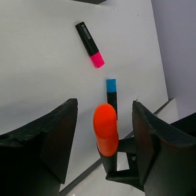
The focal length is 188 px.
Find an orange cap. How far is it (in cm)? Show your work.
Pixel: (105, 128)
Edges: (94, 131), (117, 129)
Apparent size = sqrt((117 - 94)^2 + (131 - 129)^2) = 23 px
True size: about 1.7 cm
Depth = focal length * true size / apparent size = 188 * 1.7 / 23 = 13.9 cm
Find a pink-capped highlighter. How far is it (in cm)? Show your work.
Pixel: (89, 45)
Edges: (79, 23), (101, 67)
Apparent size = sqrt((101 - 79)^2 + (67 - 23)^2) = 49 px
True size: about 10.4 cm
Depth = focal length * true size / apparent size = 188 * 10.4 / 49 = 39.9 cm
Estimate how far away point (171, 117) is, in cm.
73.9
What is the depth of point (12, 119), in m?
0.281
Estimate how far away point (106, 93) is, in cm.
45.7
